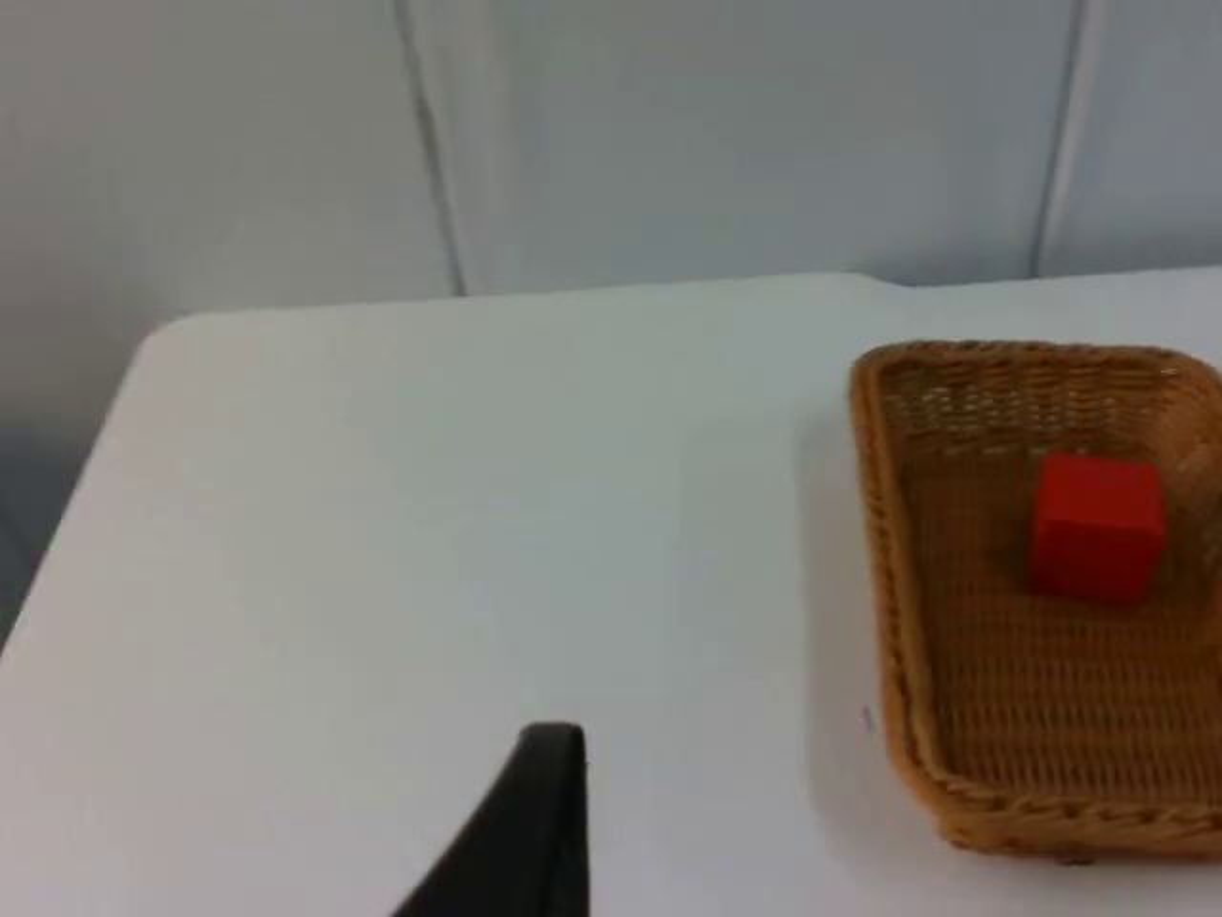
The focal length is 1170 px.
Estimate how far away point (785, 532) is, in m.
0.615
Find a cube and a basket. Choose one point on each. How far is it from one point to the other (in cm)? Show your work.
Cube: at (1096, 516), depth ≈ 51.8 cm
Basket: at (1054, 725), depth ≈ 50.2 cm
Gap in the image plane ≈ 9.1 cm
Depth gap = 51.8 − 50.2 = 1.6 cm
Distance = √(gap in the image plane² + depth gap²) = √(9.1² + 1.6²) = 9.2 cm
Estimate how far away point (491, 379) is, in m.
0.732
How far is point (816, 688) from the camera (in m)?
0.538
